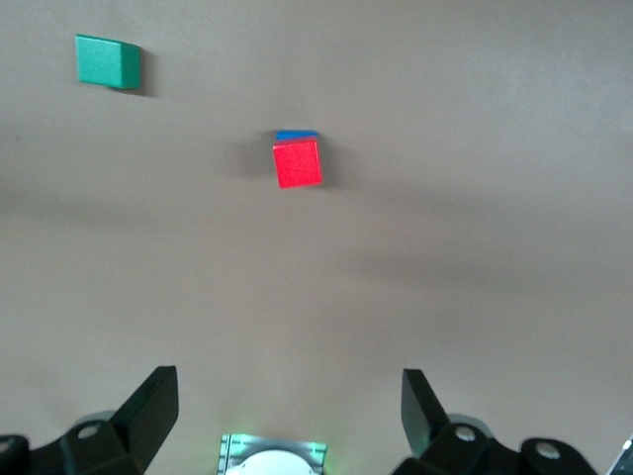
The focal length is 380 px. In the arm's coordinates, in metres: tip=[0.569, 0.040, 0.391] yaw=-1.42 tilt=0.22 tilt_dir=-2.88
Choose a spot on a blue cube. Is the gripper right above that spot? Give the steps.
Blue cube: pixel (296, 134)
Going straight down, the gripper lands at: (300, 189)
Offset right in the image ≈ -0.002 m
Offset up in the image ≈ 0.078 m
Image right, in the arm's axes = (cos(yaw), sin(yaw)) = (cos(-1.42), sin(-1.42)) = (0.150, -0.989)
Image up, in the arm's axes = (-sin(yaw), cos(yaw)) = (0.989, 0.150)
Move = offset right × image right + offset up × image up = -0.002 × (0.150, -0.989) + 0.078 × (0.989, 0.150) = (0.077, 0.014) m
New position = tip + move = (0.569, 0.040) + (0.077, 0.014) = (0.646, 0.054) m
Length of the move = √(0.077² + 0.014²) = 0.078 m
Lined up (within 0.02 m)? 0.078 ≥ 0.02, so no
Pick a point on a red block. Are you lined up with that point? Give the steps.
Red block: pixel (298, 162)
Going straight down, the gripper lands at: (300, 189)
Offset right in the image ≈ -0.001 m
Offset up in the image ≈ 0.050 m
Image right, in the arm's axes = (cos(yaw), sin(yaw)) = (cos(-1.42), sin(-1.42)) = (0.150, -0.989)
Image up, in the arm's axes = (-sin(yaw), cos(yaw)) = (0.989, 0.150)
Move = offset right × image right + offset up × image up = -0.001 × (0.150, -0.989) + 0.050 × (0.989, 0.150) = (0.049, 0.008) m
New position = tip + move = (0.569, 0.040) + (0.049, 0.008) = (0.618, 0.048) m
Length of the move = √(0.049² + 0.008²) = 0.050 m
Lined up (within 0.02 m)? 0.050 ≥ 0.02, so no
